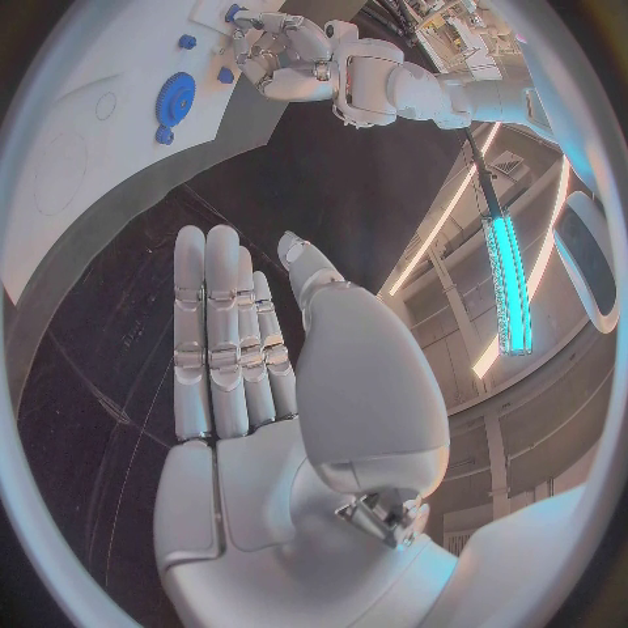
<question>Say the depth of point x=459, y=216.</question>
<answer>225.8 cm</answer>
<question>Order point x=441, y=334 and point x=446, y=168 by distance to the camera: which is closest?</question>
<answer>Point x=446, y=168</answer>
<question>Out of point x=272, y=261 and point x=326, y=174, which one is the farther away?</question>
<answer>Point x=272, y=261</answer>
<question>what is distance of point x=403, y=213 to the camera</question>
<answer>113.1 cm</answer>
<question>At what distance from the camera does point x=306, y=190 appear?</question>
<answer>95.6 cm</answer>
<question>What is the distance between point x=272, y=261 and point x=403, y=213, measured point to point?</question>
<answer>99.7 cm</answer>
